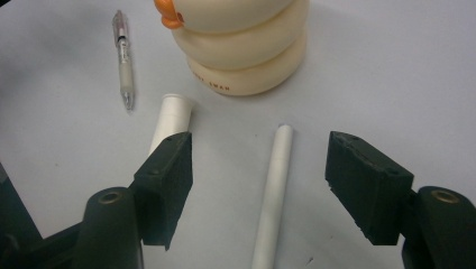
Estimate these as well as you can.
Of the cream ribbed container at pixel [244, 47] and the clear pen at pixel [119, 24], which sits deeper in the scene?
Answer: clear pen
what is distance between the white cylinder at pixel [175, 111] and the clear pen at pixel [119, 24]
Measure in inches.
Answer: 6.5
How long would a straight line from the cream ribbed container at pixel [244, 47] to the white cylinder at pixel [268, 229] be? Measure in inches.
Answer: 4.5
